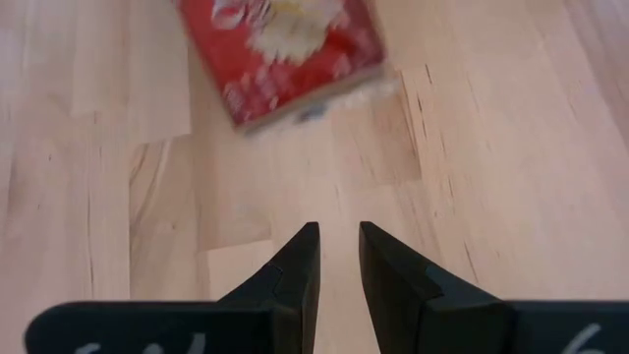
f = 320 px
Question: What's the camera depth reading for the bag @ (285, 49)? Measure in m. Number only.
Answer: 0.209

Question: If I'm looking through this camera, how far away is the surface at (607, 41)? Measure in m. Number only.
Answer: 0.191

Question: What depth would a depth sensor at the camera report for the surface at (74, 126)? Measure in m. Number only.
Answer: 0.231

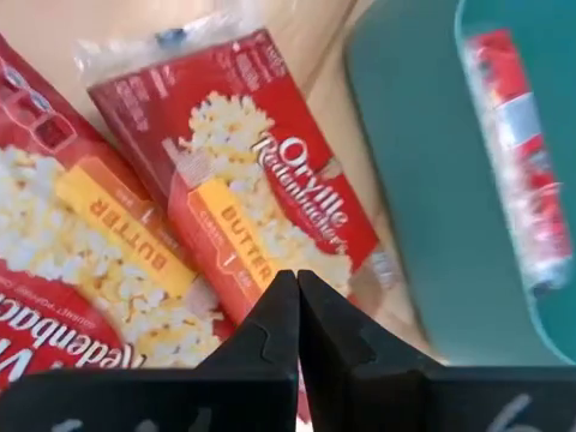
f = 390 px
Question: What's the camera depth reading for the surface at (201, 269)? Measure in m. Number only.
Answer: 0.153

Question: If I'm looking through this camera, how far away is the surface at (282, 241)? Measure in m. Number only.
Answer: 0.180

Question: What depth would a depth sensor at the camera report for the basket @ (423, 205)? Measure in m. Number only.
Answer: 0.227

